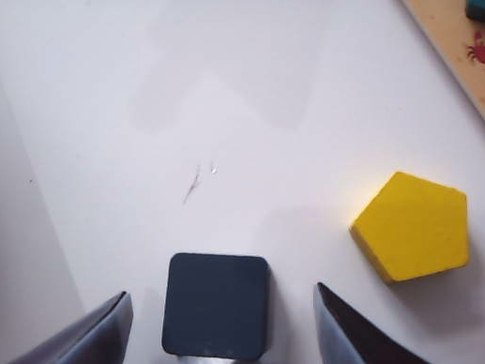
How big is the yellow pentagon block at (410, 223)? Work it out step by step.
Real span: about 3.4 cm
Edge pixels: (399, 172), (422, 275)
Span in pixels = sqrt((422 - 399)^2 + (275 - 172)^2) = 106 px
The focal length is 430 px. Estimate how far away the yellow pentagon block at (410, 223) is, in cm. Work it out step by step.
Distance from the camera = focal length * real span / span in pixels = 430 * 3.4 / 106 = 13.8 cm
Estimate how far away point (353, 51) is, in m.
0.172
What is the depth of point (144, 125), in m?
0.174
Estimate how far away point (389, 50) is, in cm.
16.9
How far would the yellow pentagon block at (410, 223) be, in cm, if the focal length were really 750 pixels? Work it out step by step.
Distance from the camera = focal length * real span / span in pixels = 750 * 3.4 / 106 = 24.1 cm
